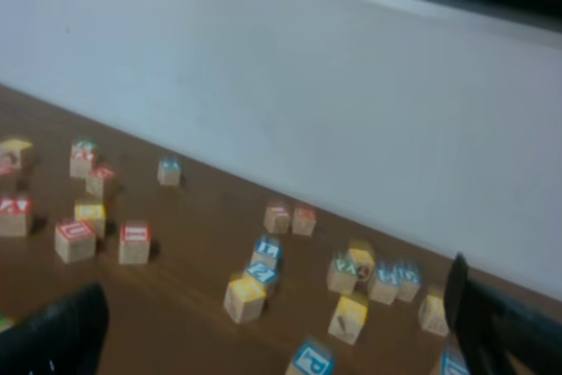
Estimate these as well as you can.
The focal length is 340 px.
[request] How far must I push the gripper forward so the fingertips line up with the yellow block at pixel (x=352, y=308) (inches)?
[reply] Still 8 inches.
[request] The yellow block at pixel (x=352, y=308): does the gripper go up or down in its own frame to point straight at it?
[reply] Go down.
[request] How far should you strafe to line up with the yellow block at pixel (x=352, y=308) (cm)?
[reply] My estimate is 8 centimetres to the right.
